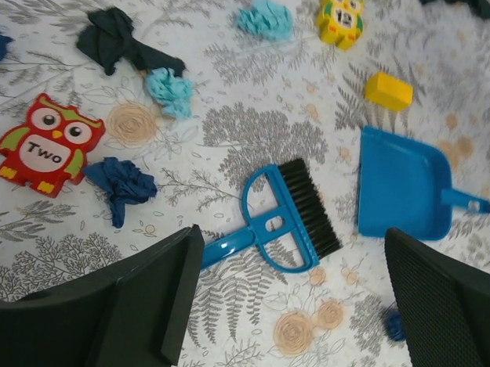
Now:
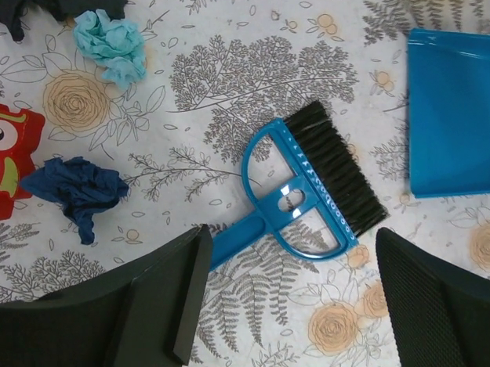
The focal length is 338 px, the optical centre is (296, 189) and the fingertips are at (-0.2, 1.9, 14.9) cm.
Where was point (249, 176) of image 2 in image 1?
[247, 200]
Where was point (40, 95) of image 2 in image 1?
[106, 113]
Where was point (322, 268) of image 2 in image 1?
[290, 281]
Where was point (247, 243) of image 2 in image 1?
[237, 251]
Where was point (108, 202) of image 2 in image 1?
[143, 197]
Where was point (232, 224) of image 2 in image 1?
[228, 234]
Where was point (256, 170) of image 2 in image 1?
[252, 198]
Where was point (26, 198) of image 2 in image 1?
[75, 184]
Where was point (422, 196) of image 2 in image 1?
[367, 235]
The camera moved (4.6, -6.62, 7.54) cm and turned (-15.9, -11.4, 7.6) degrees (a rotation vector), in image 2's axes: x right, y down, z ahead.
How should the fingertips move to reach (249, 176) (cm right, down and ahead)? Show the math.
Match in image 1: (247, 200)
Lens distortion: small
Without the rotation = (247, 200) rotated by (15.9, 11.4, -7.6) degrees = (310, 107)
Disparity in y = 107 - 176 = -69 px
Pixels from centre = 107 - 189 = -82 px
Depth = (focal length × move down - pixels from centre × move ahead) / disparity = (338 × (-6.62) - (-82) × 7.54) / (-69) = (-2237.56 - (-618.28)) / (-69) = -1619.28 / (-69) = 23.5 cm
Right of the camera = (x - centre x) × depth / focal length = (249 - 296) × 23.5 / 338 = -3.3 cm
Down from the camera = (y - centre y) × depth / focal length = (176 - 189) × 23.5 / 338 = -0.9 cm
From the fingertips = (right, down, depth) - fingertips = (-3.3, -0.9, 23.5) - (-0.2, 1.9, 14.9) = (-3.1, -2.8, 8.6) cm
If I closed now, would that point be between the fingertips? no
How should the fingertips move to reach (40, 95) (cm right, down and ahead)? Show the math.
Match in image 1: (106, 113)
Lens distortion: small
Without the rotation = (106, 113) rotated by (15.9, 11.4, -7.6) degrees = (160, 40)
Disparity in x = 160 - 40 = 120 px
Pixels from centre = 160 - 296 = -136 px
Depth = (focal length × move right - pixels from centre × move ahead) / disparity = (338 × 4.6 - (-136) × 7.54) / 120 = (1554.8 - (-1025.44)) / 120 = 2580.24 / 120 = 21.5 cm
Right of the camera ≈ -16.5 cm
Down from the camera ≈ -6.1 cm
From the fingertips = (right, down, depth) - fingertips = (-16.5, -6.1, 21.5) - (-0.2, 1.9, 14.9) = (-16.3, -8.0, 6.6) cm
If I closed now, would that point be between the fingertips? no
